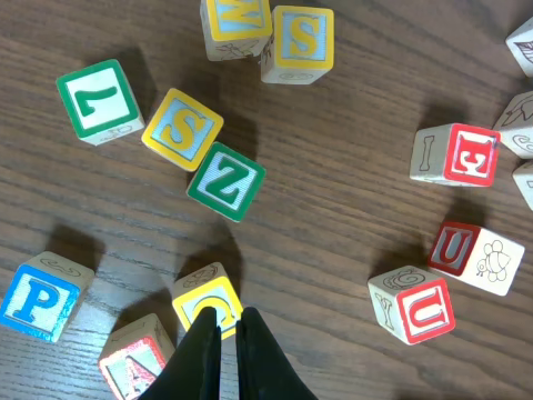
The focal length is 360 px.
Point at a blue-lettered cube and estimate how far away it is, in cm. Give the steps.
Position in the image: (51, 282)
Edges: (27, 334), (62, 257)
Size in pixels = sqrt((62 - 27)^2 + (334 - 257)^2) = 85 px
True size: about 3.9 cm
Depth = focal length * true size / size in pixels = 360 * 3.9 / 85 = 16.5 cm
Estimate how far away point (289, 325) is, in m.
0.214
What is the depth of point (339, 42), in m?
0.209
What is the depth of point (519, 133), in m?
0.207
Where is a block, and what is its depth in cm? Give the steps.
Position in the image: (298, 51)
Edges: (265, 45), (333, 45)
Size in pixels = 333 - 265 = 68 px
True size: about 3.3 cm
Depth = focal length * true size / size in pixels = 360 * 3.3 / 68 = 17.5 cm
